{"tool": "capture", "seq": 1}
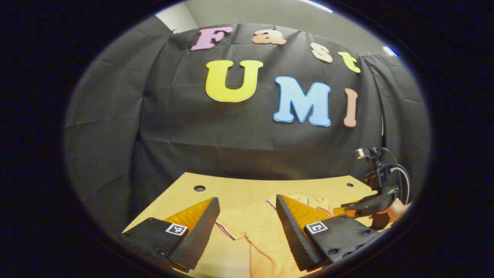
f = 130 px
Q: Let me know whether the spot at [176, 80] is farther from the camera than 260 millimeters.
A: yes
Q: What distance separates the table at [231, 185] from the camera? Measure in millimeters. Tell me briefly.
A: 611 millimeters, roughly.
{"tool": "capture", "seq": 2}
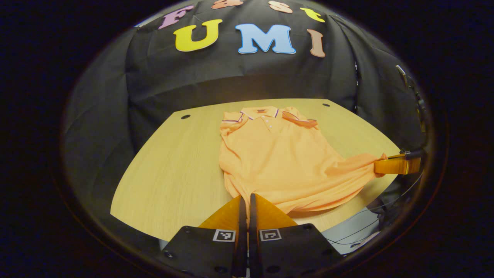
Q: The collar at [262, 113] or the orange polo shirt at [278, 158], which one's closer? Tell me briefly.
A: The orange polo shirt, by the look of it.
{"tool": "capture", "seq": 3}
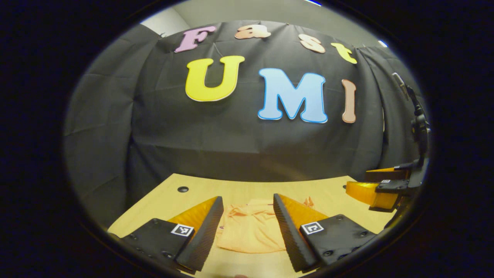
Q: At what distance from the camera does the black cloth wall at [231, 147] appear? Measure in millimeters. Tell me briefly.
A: Estimated at 625 millimeters.
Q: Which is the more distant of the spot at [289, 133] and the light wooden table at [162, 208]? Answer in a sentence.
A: I'd go with the spot at [289, 133].
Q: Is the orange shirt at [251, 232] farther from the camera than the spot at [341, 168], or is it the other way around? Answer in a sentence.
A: It's the spot at [341, 168].
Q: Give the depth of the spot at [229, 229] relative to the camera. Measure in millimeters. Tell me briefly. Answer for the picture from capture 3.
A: Looks like 303 millimeters.
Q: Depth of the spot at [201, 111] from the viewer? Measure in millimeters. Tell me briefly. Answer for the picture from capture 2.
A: 670 millimeters.
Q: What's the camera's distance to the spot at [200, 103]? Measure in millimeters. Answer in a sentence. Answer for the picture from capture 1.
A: It's about 639 millimeters away.
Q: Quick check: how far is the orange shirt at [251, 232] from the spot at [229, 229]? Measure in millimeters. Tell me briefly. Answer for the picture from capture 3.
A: About 71 millimeters.
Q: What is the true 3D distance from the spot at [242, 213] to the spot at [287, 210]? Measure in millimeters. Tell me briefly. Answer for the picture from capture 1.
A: Best guess: 377 millimeters.
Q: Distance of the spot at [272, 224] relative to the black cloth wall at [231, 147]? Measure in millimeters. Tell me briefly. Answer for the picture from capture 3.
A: About 446 millimeters.
